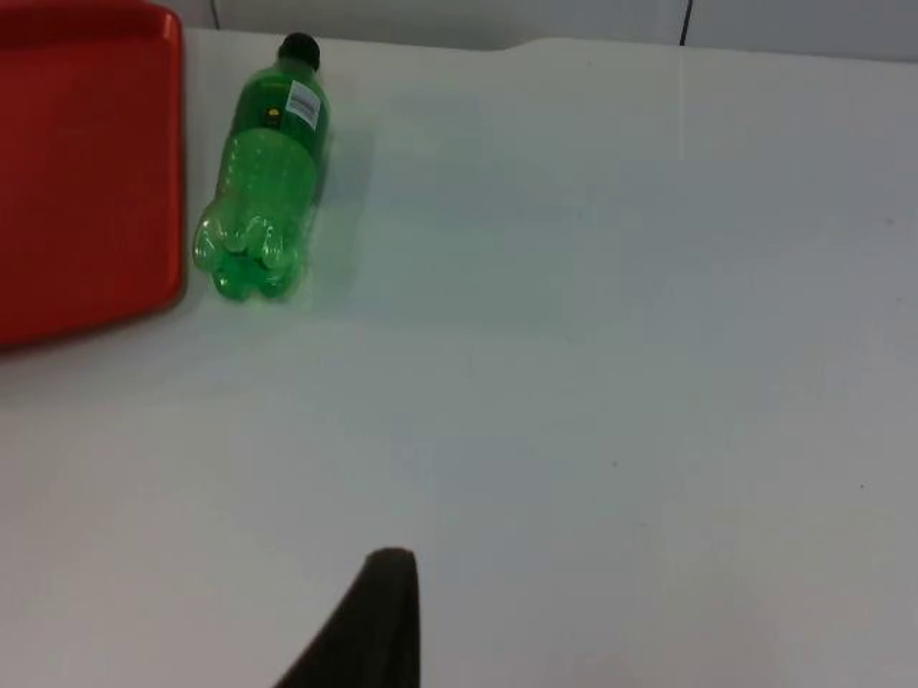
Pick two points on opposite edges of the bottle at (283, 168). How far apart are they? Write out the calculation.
Actual size ≈ 5.9 cm
Edge pixels: (223, 159), (320, 175)
Apparent size = sqrt((320 - 223)^2 + (175 - 159)^2) = 98 px
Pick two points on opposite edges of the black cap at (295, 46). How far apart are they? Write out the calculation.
Actual size ≈ 2.7 cm
Edge pixels: (282, 42), (319, 55)
Apparent size = sqrt((319 - 282)^2 + (55 - 42)^2) = 39 px
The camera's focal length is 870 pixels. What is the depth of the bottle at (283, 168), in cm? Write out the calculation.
Depth = focal length * actual size / apparent size = 870 * 5.9 / 98 = 52.4 cm
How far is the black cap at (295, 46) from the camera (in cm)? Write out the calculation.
Depth = focal length * actual size / apparent size = 870 * 2.7 / 39 = 60.2 cm
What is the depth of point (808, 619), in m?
0.395
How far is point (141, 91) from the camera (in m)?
0.663
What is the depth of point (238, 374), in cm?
48.8
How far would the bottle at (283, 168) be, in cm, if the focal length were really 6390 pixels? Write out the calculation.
Depth = focal length * actual size / apparent size = 6390 * 5.9 / 98 = 384.7 cm
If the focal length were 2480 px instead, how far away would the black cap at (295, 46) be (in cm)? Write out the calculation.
Depth = focal length * actual size / apparent size = 2480 * 2.7 / 39 = 171.7 cm
